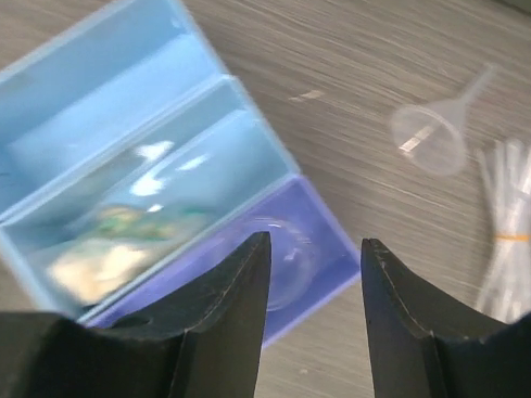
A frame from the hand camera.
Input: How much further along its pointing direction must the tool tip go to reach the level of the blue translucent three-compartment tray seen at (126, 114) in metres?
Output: 0.170 m
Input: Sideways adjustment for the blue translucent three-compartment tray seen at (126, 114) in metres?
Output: 0.145 m left
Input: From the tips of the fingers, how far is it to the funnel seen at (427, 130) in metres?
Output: 0.223 m
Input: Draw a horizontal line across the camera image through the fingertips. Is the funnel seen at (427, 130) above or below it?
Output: above
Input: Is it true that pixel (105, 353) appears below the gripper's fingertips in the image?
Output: yes
